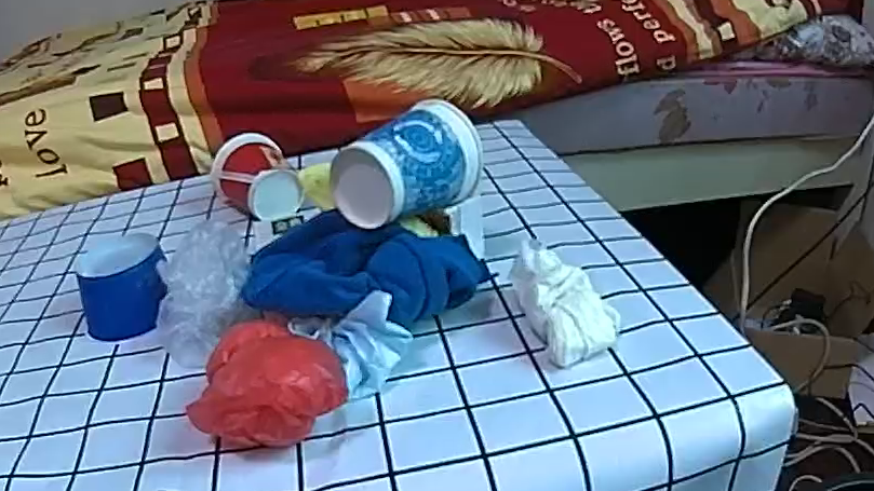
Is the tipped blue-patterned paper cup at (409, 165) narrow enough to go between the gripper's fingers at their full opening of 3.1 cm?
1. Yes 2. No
2

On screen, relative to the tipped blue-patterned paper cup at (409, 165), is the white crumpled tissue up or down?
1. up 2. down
2

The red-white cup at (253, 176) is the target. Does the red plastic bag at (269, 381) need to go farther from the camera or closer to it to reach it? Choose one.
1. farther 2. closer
1

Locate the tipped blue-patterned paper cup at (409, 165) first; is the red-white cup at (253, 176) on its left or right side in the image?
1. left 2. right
1

